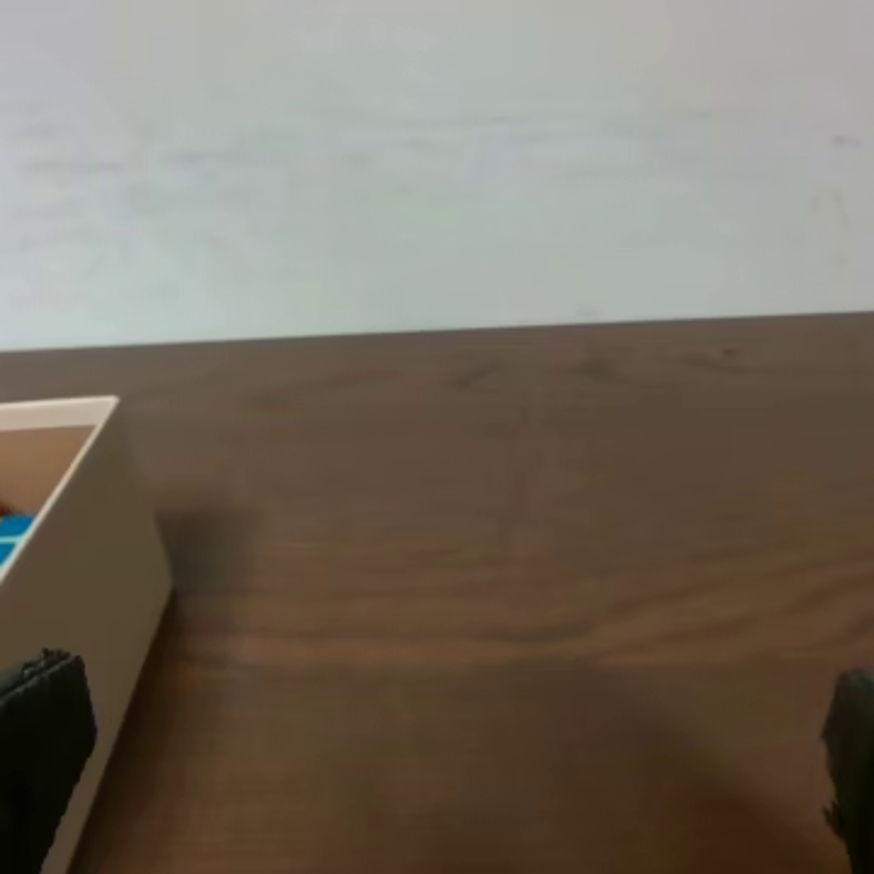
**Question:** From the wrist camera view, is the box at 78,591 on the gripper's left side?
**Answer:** Yes.

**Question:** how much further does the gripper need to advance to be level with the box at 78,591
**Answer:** Approx. 15.2cm.

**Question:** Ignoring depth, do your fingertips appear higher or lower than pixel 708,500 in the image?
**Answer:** Lower.

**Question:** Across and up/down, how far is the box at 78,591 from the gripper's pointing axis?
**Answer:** Left 13.0cm / down 9.2cm.

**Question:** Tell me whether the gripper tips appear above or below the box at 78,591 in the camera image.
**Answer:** Below.

